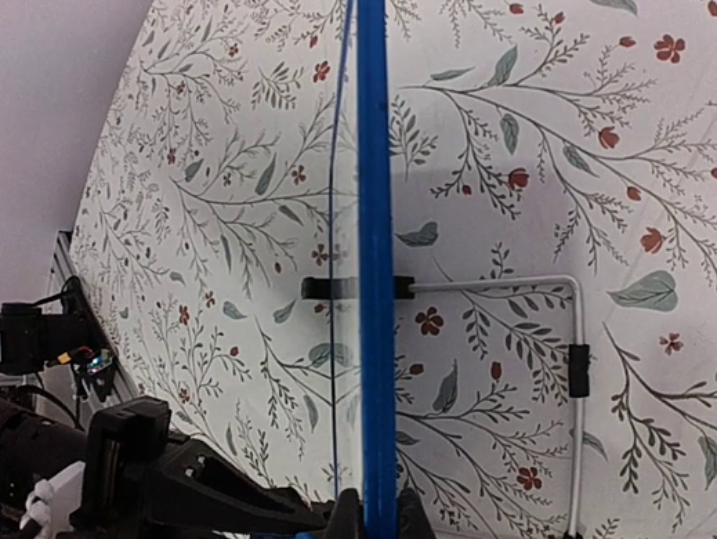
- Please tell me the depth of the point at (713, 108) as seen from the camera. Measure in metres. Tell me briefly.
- The camera is 0.172 m from the point at (713, 108).
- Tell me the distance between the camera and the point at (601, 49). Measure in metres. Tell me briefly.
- The camera is 0.207 m from the point at (601, 49).
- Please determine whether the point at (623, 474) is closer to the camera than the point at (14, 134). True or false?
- True.
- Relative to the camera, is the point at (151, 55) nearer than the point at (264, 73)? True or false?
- False.
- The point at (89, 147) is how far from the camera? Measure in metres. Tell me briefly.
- About 0.647 m.
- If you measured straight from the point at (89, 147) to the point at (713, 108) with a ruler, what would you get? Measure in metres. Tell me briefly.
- I get 0.771 m.
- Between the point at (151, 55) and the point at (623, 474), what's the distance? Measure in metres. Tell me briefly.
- roughly 0.625 m
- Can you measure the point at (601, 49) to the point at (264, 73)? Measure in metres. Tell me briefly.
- Around 0.265 m.
